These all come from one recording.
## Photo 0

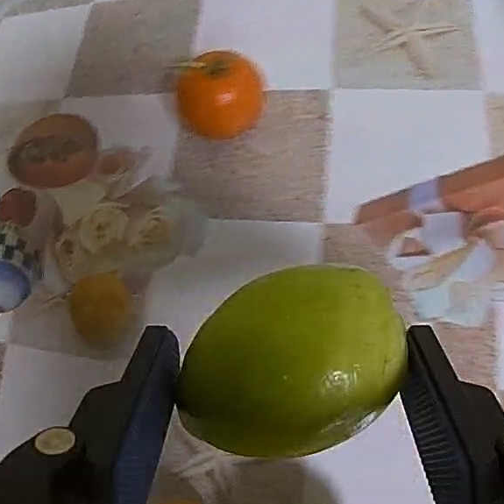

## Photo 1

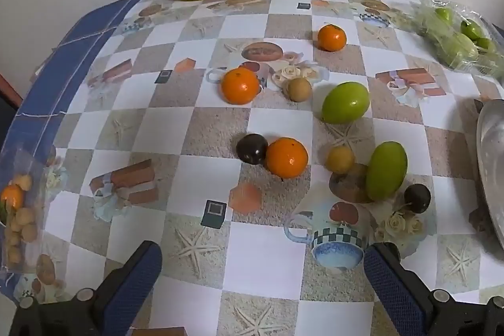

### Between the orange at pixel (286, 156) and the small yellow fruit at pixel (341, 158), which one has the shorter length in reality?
The small yellow fruit.

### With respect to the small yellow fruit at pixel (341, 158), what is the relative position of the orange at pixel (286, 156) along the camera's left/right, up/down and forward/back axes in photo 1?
Left: 1.9 inches, up: 0.0 inches, back: 0.2 inches.

